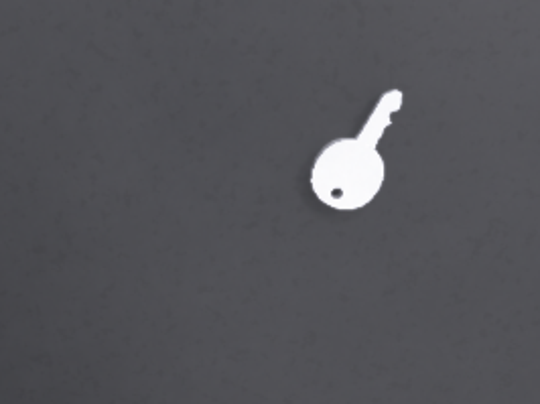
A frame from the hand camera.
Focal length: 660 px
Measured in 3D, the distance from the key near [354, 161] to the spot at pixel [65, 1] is 3.9 inches.
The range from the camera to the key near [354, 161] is 8.3 inches.
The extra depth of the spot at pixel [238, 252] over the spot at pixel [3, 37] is 1.1 inches.
